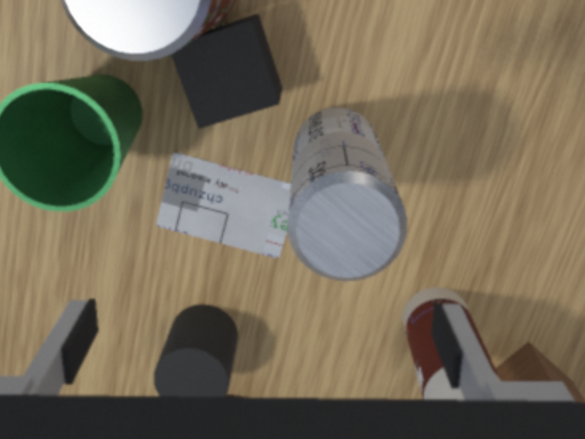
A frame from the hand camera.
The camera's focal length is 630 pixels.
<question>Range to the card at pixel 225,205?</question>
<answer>41.8 centimetres</answer>
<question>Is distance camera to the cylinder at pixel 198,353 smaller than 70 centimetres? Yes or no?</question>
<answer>yes</answer>
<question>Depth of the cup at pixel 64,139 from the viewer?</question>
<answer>38.1 centimetres</answer>
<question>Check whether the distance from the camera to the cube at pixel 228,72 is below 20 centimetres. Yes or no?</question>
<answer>no</answer>
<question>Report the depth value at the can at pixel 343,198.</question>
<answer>27.2 centimetres</answer>
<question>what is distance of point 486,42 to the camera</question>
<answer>37.4 centimetres</answer>
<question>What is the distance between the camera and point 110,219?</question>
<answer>42.5 centimetres</answer>
